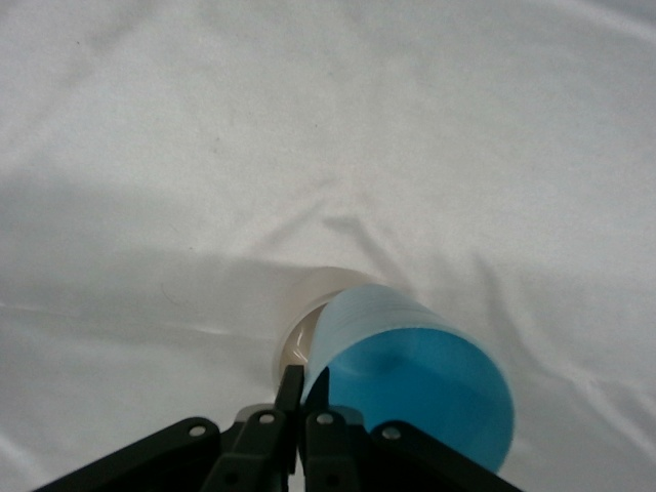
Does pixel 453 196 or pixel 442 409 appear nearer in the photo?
pixel 442 409

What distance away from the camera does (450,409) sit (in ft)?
0.596

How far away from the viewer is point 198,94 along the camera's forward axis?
27.0cm

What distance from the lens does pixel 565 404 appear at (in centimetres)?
34.4

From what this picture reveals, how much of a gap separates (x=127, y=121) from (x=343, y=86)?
5.91 inches

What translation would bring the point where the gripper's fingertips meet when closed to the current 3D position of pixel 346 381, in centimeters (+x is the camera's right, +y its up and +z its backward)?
(1.9, -1.0, -5.3)

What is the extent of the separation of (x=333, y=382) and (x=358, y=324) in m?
0.073

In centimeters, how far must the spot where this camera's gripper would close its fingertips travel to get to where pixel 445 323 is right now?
8.8

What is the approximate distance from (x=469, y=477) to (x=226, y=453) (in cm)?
5.8

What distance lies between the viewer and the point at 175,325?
0.952 feet

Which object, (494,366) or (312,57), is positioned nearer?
(494,366)

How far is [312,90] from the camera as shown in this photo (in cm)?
27.9

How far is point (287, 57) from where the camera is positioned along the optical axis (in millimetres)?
274

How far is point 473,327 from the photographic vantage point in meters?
0.322

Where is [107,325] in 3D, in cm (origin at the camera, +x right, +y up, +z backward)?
(-16.1, -5.4, -28.3)

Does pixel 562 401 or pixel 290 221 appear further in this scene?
pixel 562 401

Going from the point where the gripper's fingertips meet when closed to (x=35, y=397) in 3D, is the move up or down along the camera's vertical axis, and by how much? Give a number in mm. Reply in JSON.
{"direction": "down", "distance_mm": 44}

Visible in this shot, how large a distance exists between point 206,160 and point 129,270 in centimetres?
9.5

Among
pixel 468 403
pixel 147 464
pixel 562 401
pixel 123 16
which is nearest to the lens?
pixel 147 464

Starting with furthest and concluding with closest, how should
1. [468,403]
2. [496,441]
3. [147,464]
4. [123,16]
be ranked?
[123,16], [468,403], [496,441], [147,464]

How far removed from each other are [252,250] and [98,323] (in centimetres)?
12.1

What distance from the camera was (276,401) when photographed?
13.3 cm

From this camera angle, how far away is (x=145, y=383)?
0.962ft

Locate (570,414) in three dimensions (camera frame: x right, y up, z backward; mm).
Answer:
(210, -144, -346)

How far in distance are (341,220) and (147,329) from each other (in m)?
0.163

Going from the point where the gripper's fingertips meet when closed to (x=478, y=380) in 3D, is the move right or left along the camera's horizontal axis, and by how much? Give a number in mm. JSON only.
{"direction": "right", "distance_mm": 75}

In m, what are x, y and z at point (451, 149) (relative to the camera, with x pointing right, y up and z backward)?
(0.091, 0.076, -0.299)
